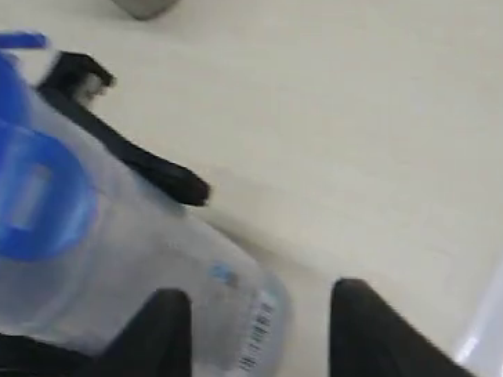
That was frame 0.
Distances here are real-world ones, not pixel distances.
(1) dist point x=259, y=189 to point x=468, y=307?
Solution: 0.129m
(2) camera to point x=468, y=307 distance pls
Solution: 0.290m
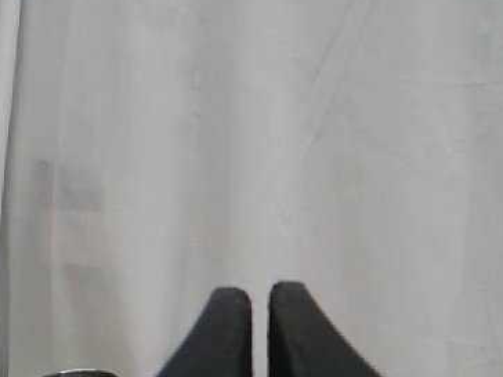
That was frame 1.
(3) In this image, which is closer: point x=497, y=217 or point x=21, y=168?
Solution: Point x=497, y=217
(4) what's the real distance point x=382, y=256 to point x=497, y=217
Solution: 0.120m
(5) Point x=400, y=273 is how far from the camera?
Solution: 0.689m
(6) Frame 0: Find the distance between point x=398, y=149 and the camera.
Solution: 0.341m
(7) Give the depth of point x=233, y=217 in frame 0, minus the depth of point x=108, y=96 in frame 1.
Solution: -0.543m
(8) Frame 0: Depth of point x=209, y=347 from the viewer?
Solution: 0.281m
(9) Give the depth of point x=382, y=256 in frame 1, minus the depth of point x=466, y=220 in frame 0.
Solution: 0.393m
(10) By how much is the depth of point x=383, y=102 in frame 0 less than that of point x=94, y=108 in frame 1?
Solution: 0.575m
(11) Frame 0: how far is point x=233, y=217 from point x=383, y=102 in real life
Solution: 0.101m
